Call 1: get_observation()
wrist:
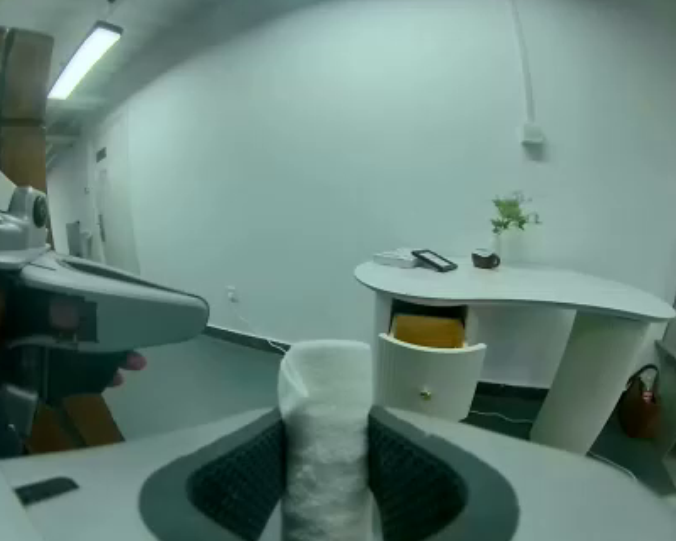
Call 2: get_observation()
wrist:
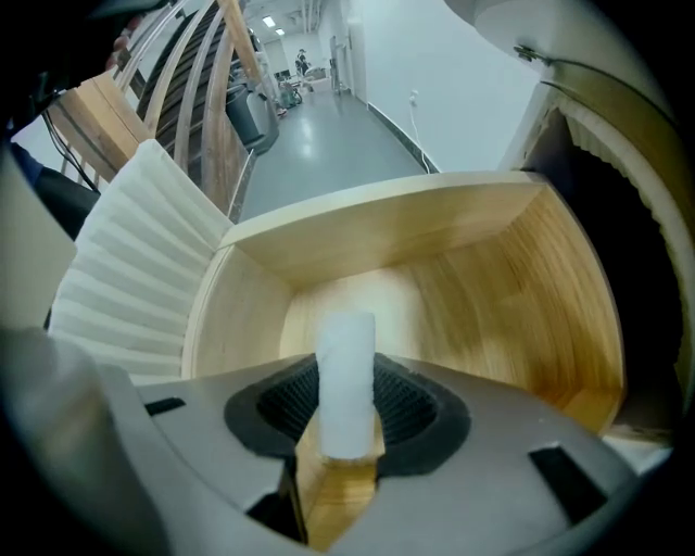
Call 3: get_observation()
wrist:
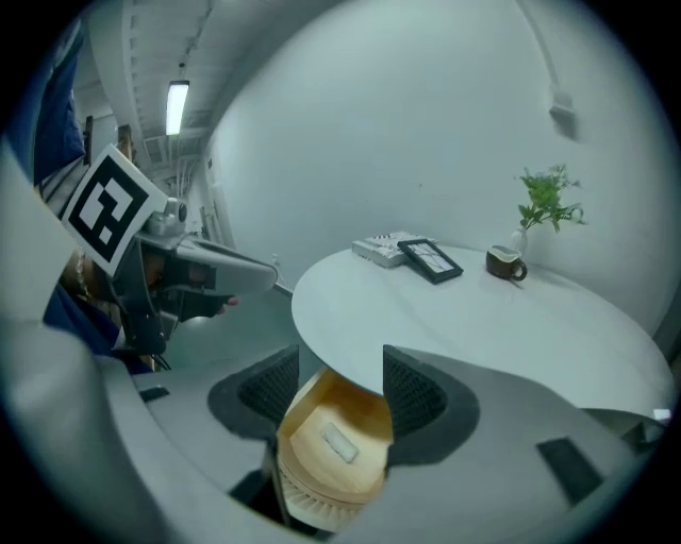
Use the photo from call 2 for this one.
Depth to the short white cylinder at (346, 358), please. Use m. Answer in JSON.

{"estimate_m": 0.10}

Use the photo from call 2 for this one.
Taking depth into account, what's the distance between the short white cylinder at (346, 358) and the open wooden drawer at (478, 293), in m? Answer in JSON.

{"estimate_m": 0.15}

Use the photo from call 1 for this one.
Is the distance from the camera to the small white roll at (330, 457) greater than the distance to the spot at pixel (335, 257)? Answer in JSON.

{"estimate": false}

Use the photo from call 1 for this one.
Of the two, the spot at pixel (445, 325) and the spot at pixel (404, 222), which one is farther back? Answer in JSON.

{"estimate": "spot at pixel (404, 222)"}

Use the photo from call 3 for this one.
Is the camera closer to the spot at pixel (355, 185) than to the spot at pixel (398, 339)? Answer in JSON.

{"estimate": false}

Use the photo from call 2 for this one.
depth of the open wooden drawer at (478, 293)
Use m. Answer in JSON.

{"estimate_m": 0.15}

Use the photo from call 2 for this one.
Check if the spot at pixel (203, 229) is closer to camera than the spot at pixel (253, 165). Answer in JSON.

{"estimate": true}

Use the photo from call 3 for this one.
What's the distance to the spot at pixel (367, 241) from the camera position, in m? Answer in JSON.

{"estimate_m": 0.51}

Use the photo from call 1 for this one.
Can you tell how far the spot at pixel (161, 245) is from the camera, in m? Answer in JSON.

{"estimate_m": 1.95}

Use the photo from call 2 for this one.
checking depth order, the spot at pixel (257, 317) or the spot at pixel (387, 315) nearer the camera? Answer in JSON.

{"estimate": "spot at pixel (257, 317)"}

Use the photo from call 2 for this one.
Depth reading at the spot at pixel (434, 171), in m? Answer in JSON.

{"estimate_m": 0.85}

